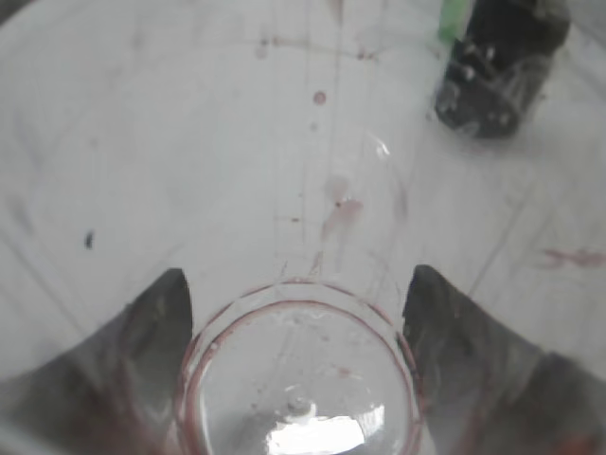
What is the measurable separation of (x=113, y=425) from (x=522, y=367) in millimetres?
66

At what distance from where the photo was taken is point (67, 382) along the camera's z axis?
0.072 m

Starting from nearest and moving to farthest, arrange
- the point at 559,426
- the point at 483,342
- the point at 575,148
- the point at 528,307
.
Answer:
the point at 559,426 < the point at 483,342 < the point at 528,307 < the point at 575,148

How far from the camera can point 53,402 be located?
0.066m

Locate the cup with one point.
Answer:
(298, 380)

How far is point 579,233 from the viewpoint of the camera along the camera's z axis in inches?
8.56

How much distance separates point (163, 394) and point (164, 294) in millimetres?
22

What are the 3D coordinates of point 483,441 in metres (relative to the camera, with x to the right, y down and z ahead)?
(0.031, 0.040, 0.080)

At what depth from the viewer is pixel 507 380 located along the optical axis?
75 mm

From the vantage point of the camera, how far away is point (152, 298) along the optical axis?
4.18 inches

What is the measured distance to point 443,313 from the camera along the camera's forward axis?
9.8 cm

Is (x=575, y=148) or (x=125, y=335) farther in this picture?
(x=575, y=148)

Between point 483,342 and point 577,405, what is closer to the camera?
point 577,405

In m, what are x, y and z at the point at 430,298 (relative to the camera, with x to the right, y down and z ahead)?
(0.028, 0.020, 0.105)

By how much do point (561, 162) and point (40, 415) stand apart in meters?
0.267

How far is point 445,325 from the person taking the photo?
9.6cm

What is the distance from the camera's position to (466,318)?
0.095 metres
